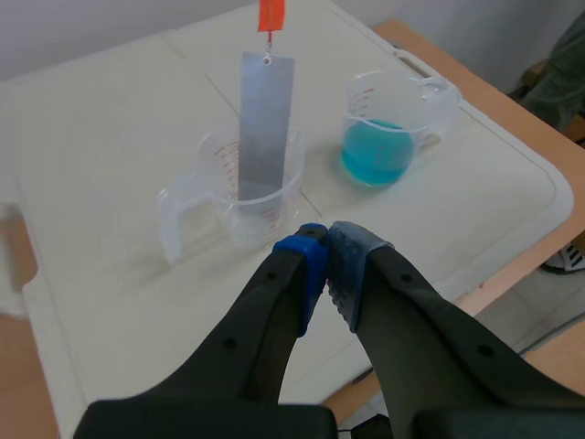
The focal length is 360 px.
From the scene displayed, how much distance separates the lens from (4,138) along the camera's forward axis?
419 millimetres

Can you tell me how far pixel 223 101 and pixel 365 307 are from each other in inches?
16.77

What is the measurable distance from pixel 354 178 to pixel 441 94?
0.124 meters

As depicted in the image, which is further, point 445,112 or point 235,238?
point 445,112

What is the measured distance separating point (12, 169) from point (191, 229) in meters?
0.223

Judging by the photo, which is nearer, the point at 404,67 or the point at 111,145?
the point at 111,145

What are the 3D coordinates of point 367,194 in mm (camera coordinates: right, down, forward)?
(78, -35, 390)

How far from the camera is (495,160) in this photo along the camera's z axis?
1.384ft

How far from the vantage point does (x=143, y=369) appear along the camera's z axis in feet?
0.936

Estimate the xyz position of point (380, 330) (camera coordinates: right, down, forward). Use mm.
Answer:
(23, 28, 97)

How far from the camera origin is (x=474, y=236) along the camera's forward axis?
1.195 ft

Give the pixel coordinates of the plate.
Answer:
(265, 128)

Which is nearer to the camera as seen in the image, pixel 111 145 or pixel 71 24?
pixel 111 145

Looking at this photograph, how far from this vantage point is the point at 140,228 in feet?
1.182

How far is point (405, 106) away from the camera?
15.34 inches

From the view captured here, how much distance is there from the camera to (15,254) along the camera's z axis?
0.346m

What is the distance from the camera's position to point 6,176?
38.8cm

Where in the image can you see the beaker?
(246, 187)

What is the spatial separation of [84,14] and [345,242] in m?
0.709
